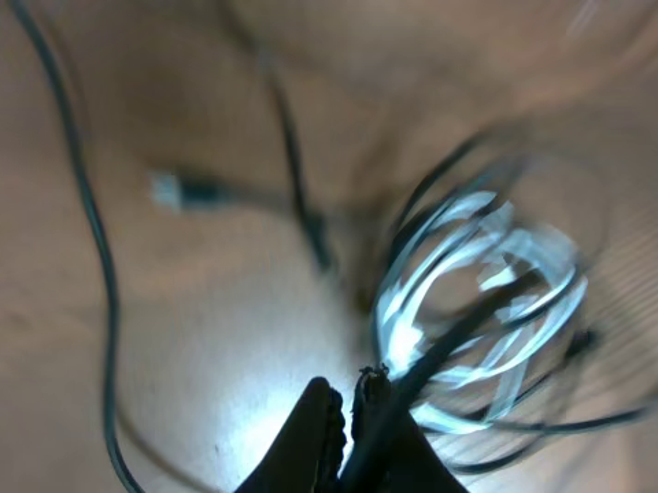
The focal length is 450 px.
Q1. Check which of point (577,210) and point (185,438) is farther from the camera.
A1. point (577,210)

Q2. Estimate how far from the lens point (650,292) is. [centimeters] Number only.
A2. 24.9

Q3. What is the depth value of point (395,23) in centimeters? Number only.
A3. 21.8

